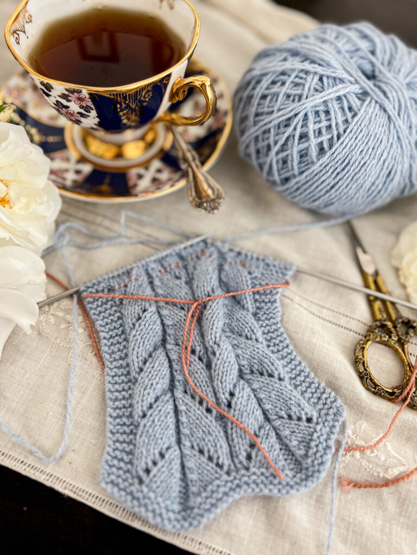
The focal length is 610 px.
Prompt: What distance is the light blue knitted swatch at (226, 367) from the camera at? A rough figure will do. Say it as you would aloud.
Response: three hundred two millimetres

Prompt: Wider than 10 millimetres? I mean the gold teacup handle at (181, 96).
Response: yes

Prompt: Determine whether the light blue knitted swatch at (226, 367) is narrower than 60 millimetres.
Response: no

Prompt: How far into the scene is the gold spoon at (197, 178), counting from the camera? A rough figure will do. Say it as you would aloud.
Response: three hundred fifty millimetres

